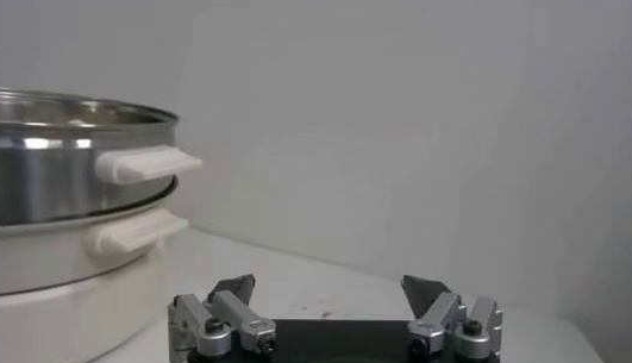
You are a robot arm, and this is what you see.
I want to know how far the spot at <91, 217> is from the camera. 11.7in.
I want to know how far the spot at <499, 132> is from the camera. 21.1in.
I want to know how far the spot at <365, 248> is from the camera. 24.2in.
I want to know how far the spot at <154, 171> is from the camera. 11.8in.
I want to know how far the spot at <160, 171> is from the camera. 12.0in.
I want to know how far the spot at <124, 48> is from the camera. 26.8in.
